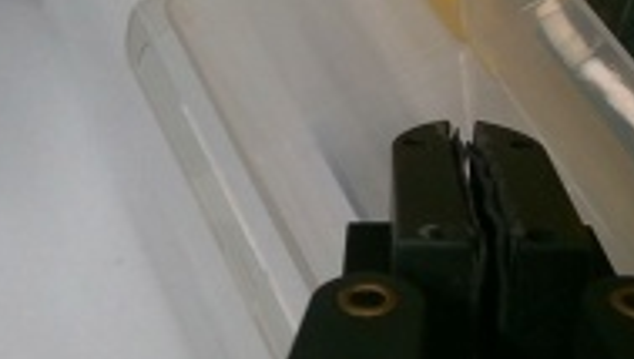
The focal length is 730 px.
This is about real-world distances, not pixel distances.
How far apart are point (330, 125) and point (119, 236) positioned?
0.078m

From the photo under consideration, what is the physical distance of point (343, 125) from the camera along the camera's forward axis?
9.61 inches

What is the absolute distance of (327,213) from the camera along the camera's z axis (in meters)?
0.235

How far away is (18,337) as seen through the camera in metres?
0.242

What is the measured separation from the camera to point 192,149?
0.453 feet

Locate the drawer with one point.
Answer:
(233,62)

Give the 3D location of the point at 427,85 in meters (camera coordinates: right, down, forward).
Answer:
(0.038, -0.032, 0.243)

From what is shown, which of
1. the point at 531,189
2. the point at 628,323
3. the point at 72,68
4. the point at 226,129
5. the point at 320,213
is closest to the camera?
the point at 628,323

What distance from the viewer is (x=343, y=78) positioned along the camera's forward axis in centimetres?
24.9

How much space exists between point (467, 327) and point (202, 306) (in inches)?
6.55

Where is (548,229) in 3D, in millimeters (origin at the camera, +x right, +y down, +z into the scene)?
(25, 5, 76)

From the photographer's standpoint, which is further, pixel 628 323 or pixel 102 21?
pixel 102 21

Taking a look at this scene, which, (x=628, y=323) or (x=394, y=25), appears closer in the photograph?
(x=628, y=323)

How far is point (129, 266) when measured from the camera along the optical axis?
243 millimetres

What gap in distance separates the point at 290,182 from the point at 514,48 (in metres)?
0.089

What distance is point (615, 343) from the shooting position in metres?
0.062

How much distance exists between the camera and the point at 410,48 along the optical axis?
0.813 feet

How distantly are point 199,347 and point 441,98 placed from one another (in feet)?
0.359
